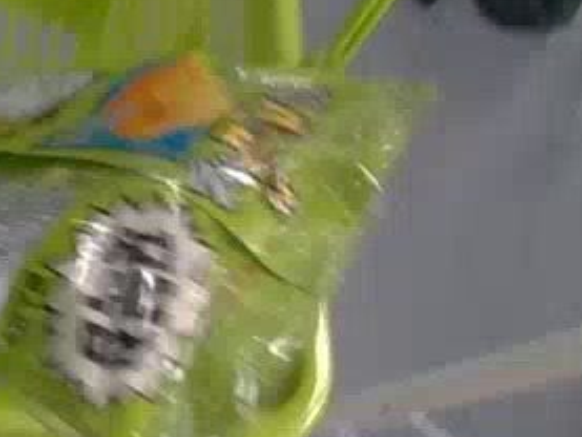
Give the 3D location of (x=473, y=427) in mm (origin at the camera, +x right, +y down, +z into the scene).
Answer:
(334, 387, 1552)

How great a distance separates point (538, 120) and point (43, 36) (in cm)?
163.5

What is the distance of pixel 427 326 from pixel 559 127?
0.686 meters

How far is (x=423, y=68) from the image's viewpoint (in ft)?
5.944

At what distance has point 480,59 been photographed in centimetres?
191.3

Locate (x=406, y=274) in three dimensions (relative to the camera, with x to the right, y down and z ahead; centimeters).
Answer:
(21.3, 10.5, 157.8)

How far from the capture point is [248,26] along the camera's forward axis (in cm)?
31.8

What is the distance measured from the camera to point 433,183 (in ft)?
5.570

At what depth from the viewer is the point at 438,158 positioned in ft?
5.668

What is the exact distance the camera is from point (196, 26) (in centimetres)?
36.2

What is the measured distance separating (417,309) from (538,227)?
1.333ft

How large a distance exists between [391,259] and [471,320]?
0.199 metres

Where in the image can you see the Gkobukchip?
[137,227]

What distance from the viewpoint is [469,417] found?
61.34 inches

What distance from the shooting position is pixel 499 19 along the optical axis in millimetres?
1988
